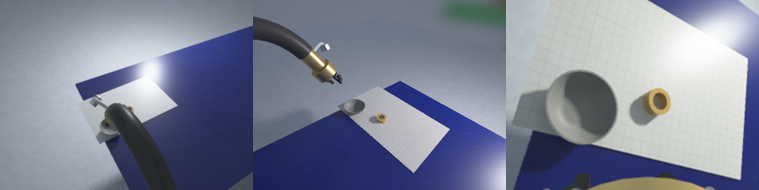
Operator: I'd like to know which is nearer the camera: the bowl at (x=582, y=107) or the spot at (x=517, y=138).
Robot: bowl at (x=582, y=107)
Operator: I want to know how far the spot at (x=553, y=122) is from the camera. [m] Digits only.
Robot: 0.266
Operator: What's the camera depth reading for the spot at (x=516, y=82) (m)? Digits only.
Robot: 0.837
Operator: Measure the straight-line distance from the bowl at (x=582, y=107) to the spot at (x=714, y=151). [m] Digits only.
Robot: 0.308
Operator: How far does the spot at (x=603, y=3) lie from the point of view of this shot (m)? Digits only.
Robot: 0.385
Operator: Where along the depth axis is the spot at (x=714, y=151), counting from the camera (m)? Digits only.
Robot: 0.451
